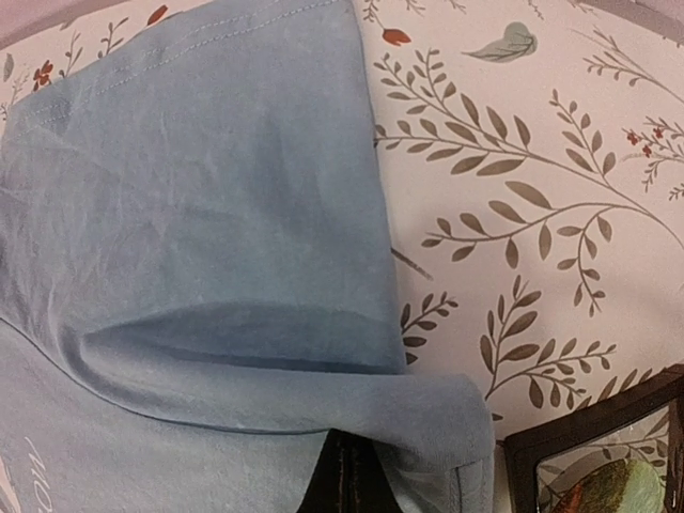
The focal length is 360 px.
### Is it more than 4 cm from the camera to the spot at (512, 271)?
yes

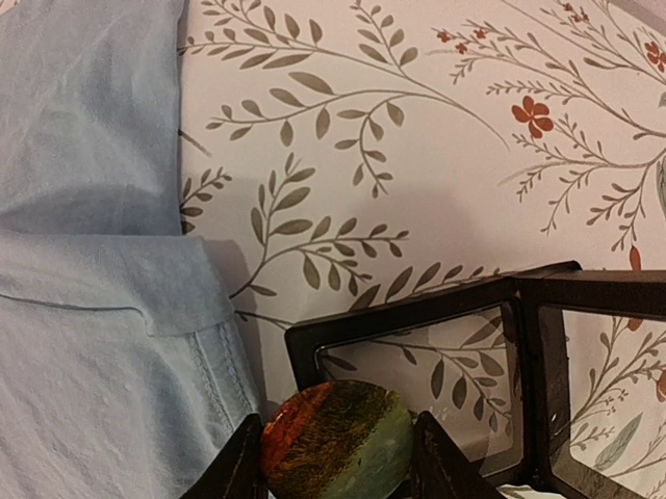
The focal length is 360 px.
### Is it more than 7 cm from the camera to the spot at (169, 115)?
yes

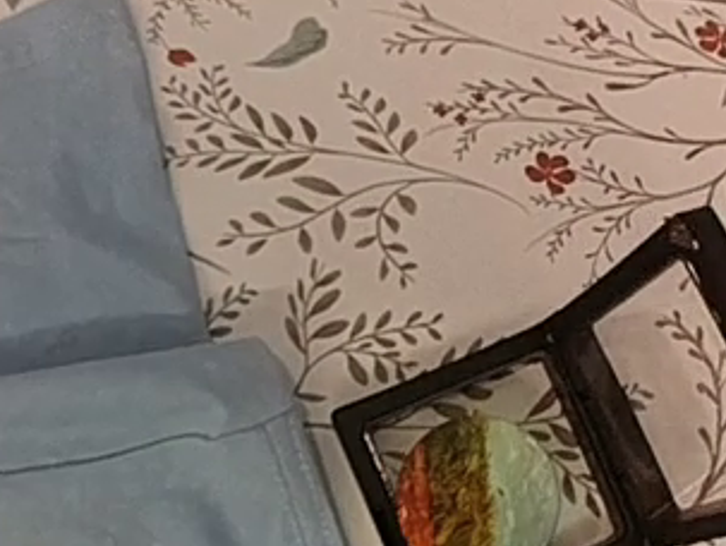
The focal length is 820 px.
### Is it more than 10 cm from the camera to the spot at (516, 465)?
yes

